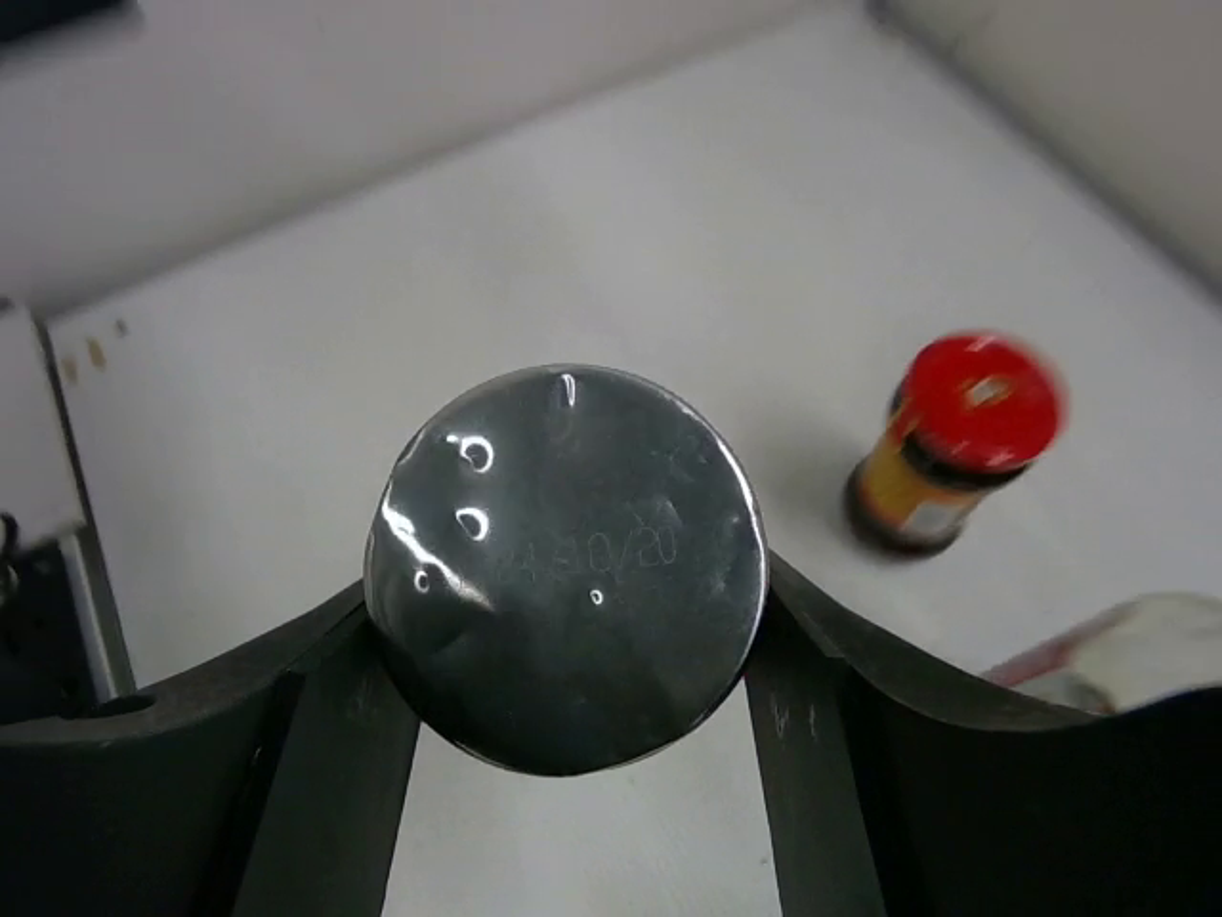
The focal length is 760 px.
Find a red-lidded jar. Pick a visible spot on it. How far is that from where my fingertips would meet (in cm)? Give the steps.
Where the fingertips would meet: at (588, 561), depth ≈ 14.9 cm
Red-lidded jar: at (978, 409), depth ≈ 31.3 cm
Ahead = object depth − fingertip depth = 31.3 − 14.9 = 16.4 cm
Right of the fingertips ≈ 15.7 cm
Down from the fingertips ≈ -4.2 cm
Straight-line distance = √(ahead² + right² + down²) = √(16.4² + 15.7² + (-4.2)²) = 23.1 cm
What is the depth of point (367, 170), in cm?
57.1
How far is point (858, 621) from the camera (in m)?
0.101
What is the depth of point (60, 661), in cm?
40.2
